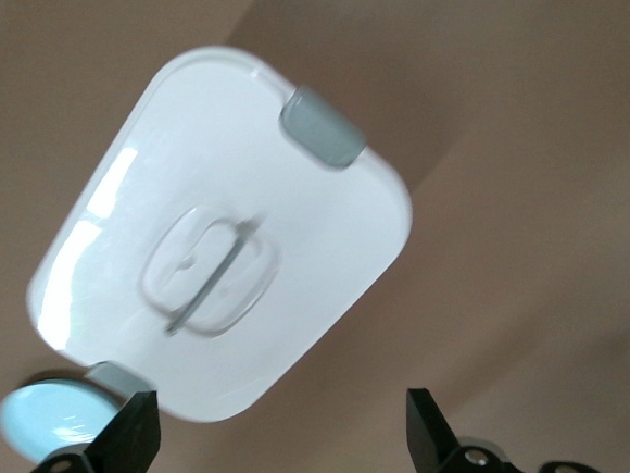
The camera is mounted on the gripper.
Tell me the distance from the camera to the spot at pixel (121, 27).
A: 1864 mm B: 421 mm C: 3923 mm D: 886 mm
B: 421 mm
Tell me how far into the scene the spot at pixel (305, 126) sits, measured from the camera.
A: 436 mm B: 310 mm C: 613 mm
B: 310 mm
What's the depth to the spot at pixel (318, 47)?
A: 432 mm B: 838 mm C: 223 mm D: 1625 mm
A: 432 mm
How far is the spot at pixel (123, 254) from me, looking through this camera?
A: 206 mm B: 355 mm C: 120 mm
B: 355 mm
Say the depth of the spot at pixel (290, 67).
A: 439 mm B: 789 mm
A: 439 mm
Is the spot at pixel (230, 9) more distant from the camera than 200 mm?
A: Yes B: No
A: Yes
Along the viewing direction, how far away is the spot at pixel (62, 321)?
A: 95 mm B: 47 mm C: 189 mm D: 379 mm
D: 379 mm
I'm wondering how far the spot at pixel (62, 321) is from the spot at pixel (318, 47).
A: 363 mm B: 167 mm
A: 363 mm
